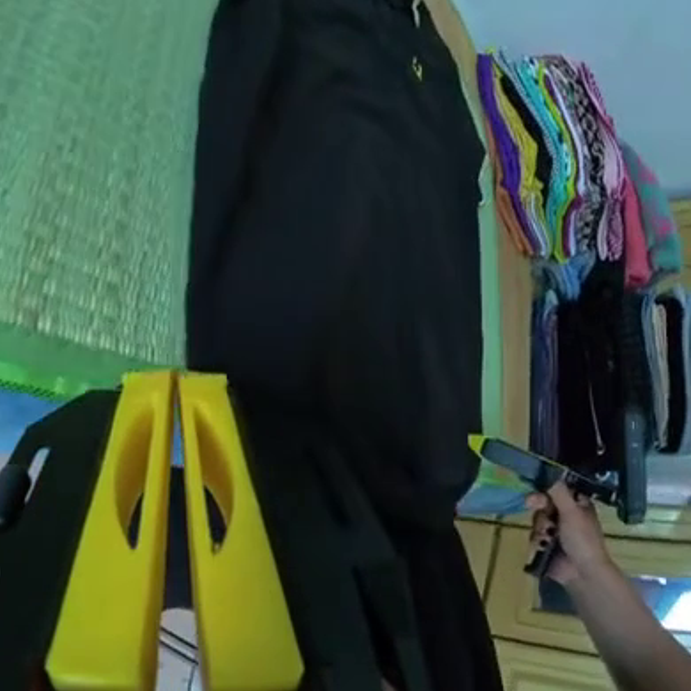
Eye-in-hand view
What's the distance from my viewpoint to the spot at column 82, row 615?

0.06 metres

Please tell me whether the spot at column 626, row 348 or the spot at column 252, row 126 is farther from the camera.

the spot at column 626, row 348

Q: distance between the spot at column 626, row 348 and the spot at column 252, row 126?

1.18 metres

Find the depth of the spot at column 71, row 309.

0.17 metres

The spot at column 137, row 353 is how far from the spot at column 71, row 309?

0.04 metres

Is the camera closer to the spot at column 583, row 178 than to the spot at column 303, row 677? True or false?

false

